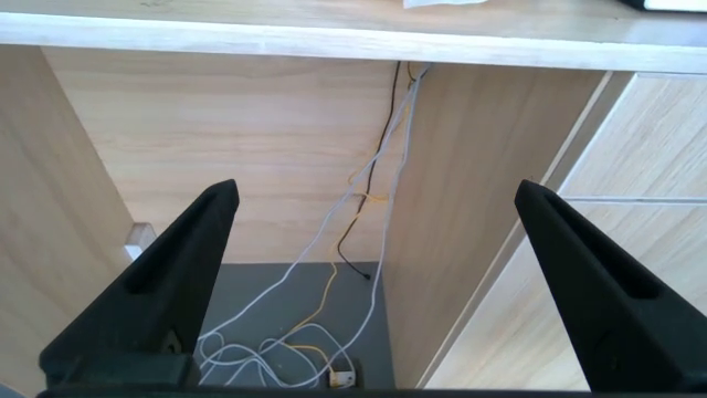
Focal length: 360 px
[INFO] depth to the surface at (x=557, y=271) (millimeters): 112
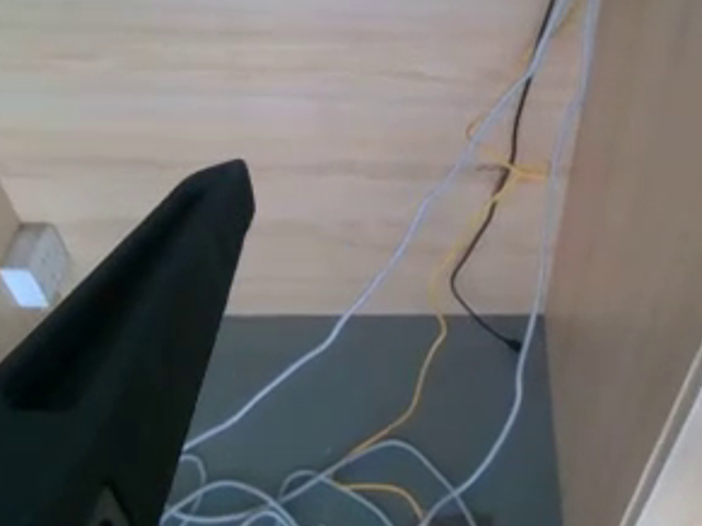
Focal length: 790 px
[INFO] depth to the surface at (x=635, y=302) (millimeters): 659
